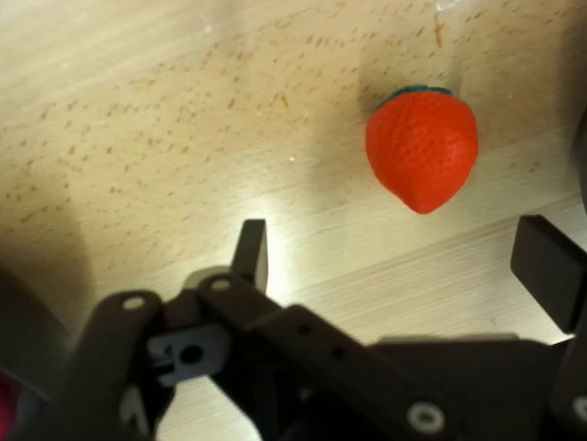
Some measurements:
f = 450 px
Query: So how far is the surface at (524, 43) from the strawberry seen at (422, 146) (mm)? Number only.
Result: 72
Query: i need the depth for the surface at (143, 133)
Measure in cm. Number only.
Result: 19.0
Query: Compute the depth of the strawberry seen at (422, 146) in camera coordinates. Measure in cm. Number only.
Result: 16.0
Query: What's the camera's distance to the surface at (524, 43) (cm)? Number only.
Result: 18.2
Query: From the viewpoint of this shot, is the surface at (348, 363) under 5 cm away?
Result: no
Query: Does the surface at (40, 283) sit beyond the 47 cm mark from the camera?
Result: no
